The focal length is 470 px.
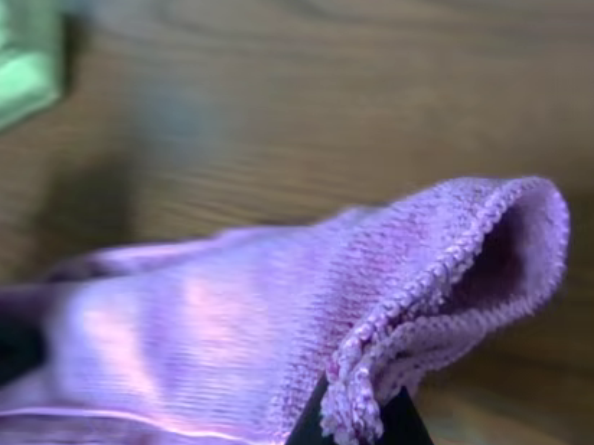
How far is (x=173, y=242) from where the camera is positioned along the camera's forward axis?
0.251 m

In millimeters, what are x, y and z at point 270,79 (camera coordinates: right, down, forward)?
(-14, -82, 273)

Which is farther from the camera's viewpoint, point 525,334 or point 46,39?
point 46,39

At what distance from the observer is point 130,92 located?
1.079 ft

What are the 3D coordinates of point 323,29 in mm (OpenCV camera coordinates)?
(16, -112, 272)

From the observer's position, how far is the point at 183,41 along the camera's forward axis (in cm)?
32.9

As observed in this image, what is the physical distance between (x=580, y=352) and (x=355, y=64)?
0.579 ft

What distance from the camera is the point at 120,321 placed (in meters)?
0.222

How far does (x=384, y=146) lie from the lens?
218 mm

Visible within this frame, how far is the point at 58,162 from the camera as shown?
1.085 feet

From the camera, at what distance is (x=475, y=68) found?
21.3cm

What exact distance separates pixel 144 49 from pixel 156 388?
0.243 metres

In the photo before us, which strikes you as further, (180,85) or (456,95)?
(180,85)

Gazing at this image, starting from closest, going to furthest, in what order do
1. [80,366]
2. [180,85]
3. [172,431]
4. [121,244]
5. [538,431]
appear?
[538,431] → [172,431] → [80,366] → [121,244] → [180,85]

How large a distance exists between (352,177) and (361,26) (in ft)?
0.322

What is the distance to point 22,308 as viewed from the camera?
0.849 ft

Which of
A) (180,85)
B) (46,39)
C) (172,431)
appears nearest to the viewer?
(172,431)

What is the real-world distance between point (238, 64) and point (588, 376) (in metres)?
0.247

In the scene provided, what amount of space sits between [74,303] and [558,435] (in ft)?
0.717

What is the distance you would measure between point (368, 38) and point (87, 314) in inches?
7.88

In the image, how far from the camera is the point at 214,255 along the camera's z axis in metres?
0.218

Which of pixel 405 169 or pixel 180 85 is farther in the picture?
pixel 180 85

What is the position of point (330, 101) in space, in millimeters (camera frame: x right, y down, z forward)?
(19, -63, 245)
